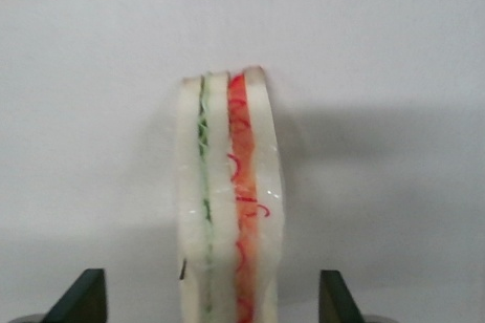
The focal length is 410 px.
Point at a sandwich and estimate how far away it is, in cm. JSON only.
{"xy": [227, 228], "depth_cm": 17.1}
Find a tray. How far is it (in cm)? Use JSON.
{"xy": [411, 50], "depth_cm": 22.8}
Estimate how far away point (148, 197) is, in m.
0.248
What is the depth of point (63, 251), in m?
0.256
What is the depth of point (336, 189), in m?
0.248
